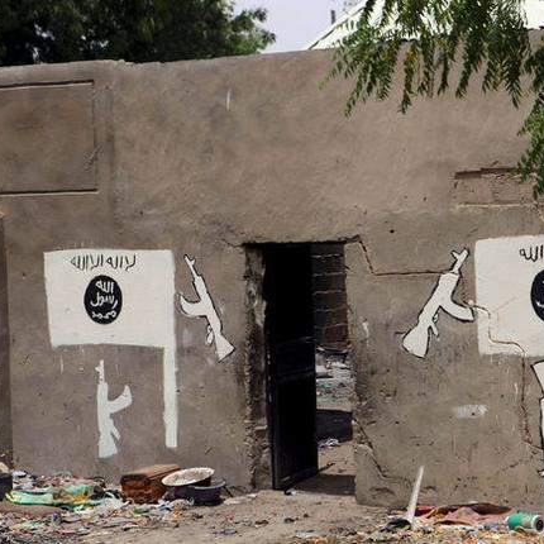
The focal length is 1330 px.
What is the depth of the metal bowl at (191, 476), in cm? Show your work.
Edge pixels: (161, 479), (214, 474)
Actual size ≈ 39.0 cm
Apparent size = √((214 - 161)² + (479 - 474)²) = 53 px
Distance from the camera = focal length × actual size / apparent size = 1330 × 39.0 / 53 = 978.7 cm
